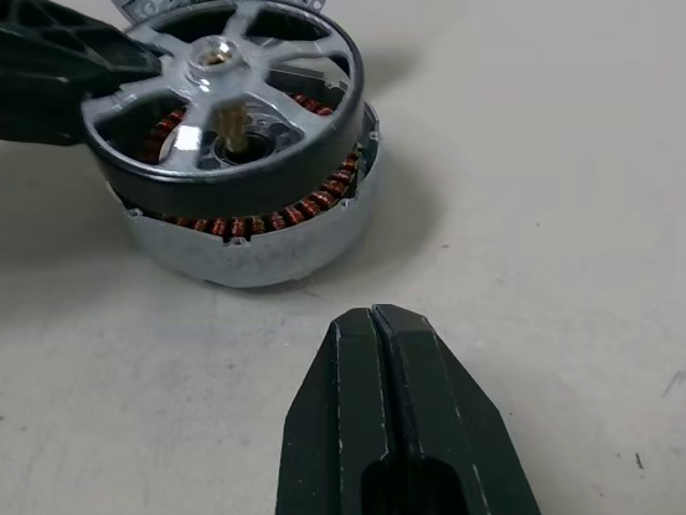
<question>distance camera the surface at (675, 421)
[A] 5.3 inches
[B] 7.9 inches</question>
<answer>[A]</answer>
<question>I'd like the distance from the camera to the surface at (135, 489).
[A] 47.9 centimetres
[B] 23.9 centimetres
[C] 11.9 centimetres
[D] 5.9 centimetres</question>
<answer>[C]</answer>
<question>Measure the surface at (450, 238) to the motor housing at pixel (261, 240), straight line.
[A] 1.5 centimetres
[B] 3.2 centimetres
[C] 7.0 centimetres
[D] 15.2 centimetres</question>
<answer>[C]</answer>
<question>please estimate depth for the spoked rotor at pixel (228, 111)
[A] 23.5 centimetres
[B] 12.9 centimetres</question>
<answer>[B]</answer>
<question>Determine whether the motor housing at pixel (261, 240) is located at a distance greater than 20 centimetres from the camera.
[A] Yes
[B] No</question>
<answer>[B]</answer>
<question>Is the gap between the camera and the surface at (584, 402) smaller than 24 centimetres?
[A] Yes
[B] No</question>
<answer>[A]</answer>
